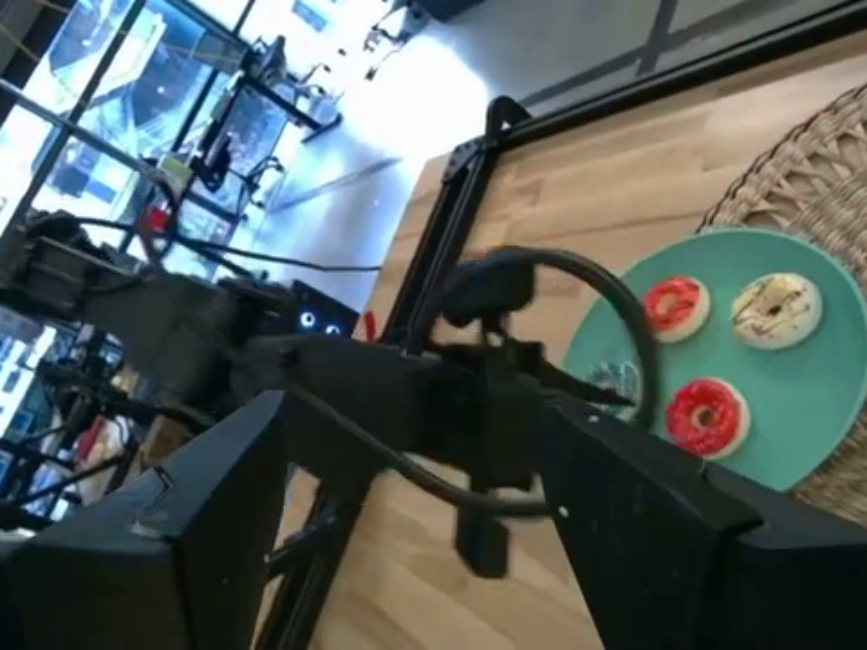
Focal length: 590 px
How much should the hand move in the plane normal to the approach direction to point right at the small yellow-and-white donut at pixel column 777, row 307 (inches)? It's 9.4 in to the right and 2.4 in down.
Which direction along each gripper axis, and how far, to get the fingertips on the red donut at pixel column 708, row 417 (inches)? The fingertips will meet the red donut at pixel column 708, row 417 after a gripper-frame move of 7.8 in to the right, 4.9 in down and 8.6 in forward.
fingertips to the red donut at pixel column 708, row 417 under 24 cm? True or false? False
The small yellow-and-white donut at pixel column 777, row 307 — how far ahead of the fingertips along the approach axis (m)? 0.238 m in the pointing direction.
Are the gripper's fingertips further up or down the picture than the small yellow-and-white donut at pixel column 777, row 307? The gripper's fingertips are further down in the picture.
